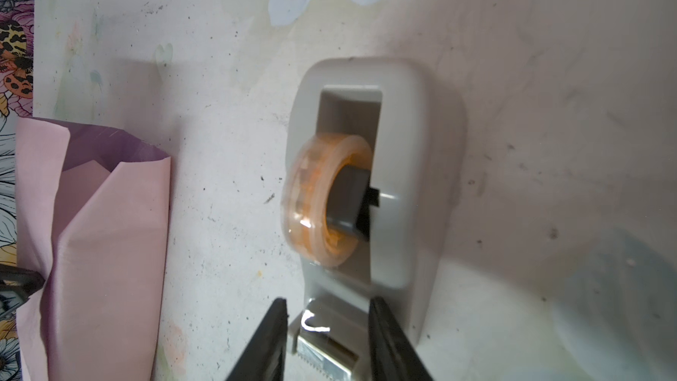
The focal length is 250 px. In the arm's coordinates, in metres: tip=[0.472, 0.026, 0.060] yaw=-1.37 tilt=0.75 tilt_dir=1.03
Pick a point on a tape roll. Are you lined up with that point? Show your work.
Tape roll: at (321, 202)
Where the gripper would land if it went straight down: (343, 297)
Error right in the picture ~ 0.011 m, after correcting for the viewing angle (in raw pixels, the point is left of the landing spot)
Error up in the picture ~ 0.041 m
Picture right, in the arm's axes = (cos(yaw), sin(yaw)) = (cos(-1.37), sin(-1.37)) = (0.199, -0.980)
Picture up, in the arm's axes = (-sin(yaw), cos(yaw)) = (0.980, 0.199)
Move = error right * picture right + error up * picture up = 0.011 * (0.199, -0.980) + 0.041 * (0.980, 0.199) = (0.042, -0.003) m
New position = tip + move = (0.472, 0.026) + (0.042, -0.003) = (0.514, 0.023) m
Length of the move = sqrt(0.042**2 + (-0.003)**2) = 0.042 m
Lined up (within 0.02 m)? 0.042 >= 0.02, so no
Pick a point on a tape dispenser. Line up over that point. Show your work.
Tape dispenser: at (415, 162)
Where the gripper would land if it went straight down: (343, 297)
Error right in the picture ~ 0.034 m
Error up in the picture ~ 0.051 m
Picture right, in the arm's axes = (cos(yaw), sin(yaw)) = (cos(-1.37), sin(-1.37)) = (0.199, -0.980)
Picture up, in the arm's axes = (-sin(yaw), cos(yaw)) = (0.980, 0.199)
Move = error right * picture right + error up * picture up = 0.034 * (0.199, -0.980) + 0.051 * (0.980, 0.199) = (0.057, -0.023) m
New position = tip + move = (0.472, 0.026) + (0.057, -0.023) = (0.529, 0.003) m
Length of the move = sqrt(0.057**2 + (-0.023)**2) = 0.061 m
Already lined up (within 0.02 m)? 0.061 >= 0.02, so no
